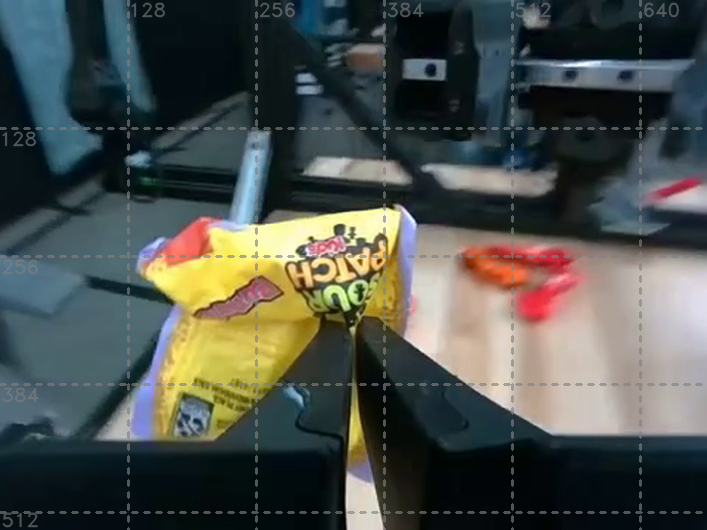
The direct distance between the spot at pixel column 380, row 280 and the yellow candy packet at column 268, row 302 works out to 1.0 inches.
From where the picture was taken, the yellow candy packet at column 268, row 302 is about 4.0 inches away.
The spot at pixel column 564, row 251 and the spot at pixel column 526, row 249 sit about 1.5 inches from each other.
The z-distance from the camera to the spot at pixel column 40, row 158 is 93.9 inches.
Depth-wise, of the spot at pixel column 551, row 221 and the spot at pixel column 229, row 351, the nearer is the spot at pixel column 229, row 351.
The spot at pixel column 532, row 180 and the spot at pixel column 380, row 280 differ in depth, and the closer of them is the spot at pixel column 380, row 280.
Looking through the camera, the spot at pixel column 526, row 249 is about 20.7 inches away.
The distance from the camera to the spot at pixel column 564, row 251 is 20.5 inches.
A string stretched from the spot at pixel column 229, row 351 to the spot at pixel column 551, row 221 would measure 21.0 inches.
